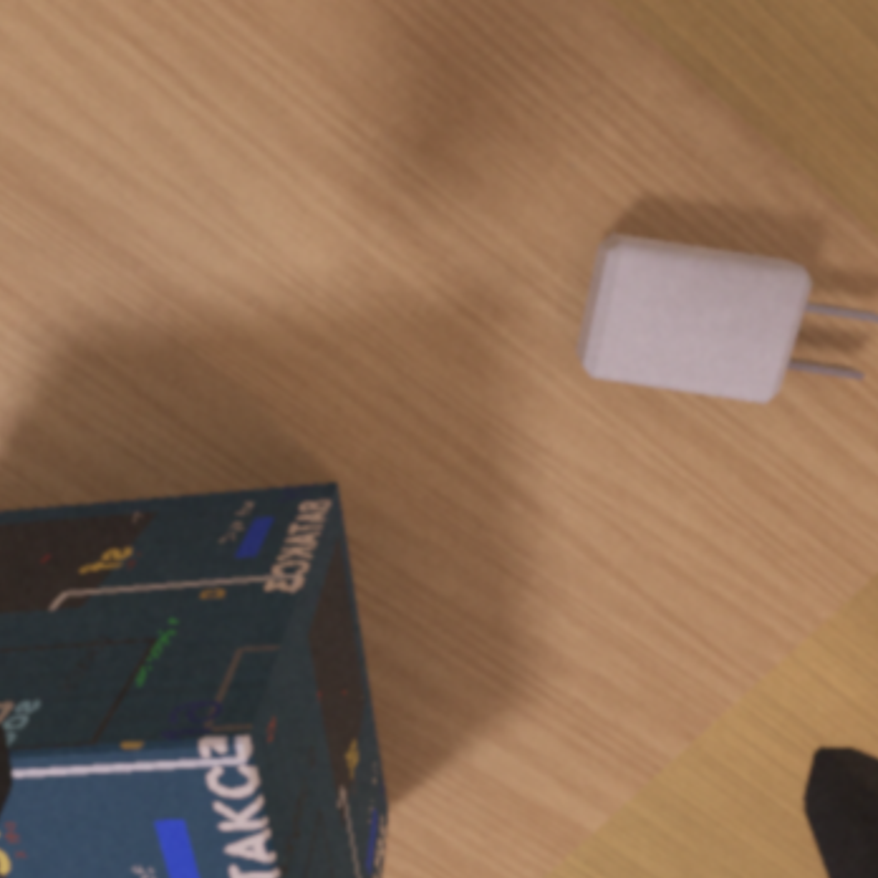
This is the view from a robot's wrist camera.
my fingertips and the plug, less than 16 centimeters apart? True or false?
true
How far is the fingertip position from the box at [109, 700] (cm)? Round it.
5 centimeters
Along the gripper's pointing direction, would point [826, 99] lie beyond a 20 centimeters advance? True or false?
false
How far ahead, along the approach direction, is point [437, 64] from the gripper fingers (cm)? Round it.
11 centimeters
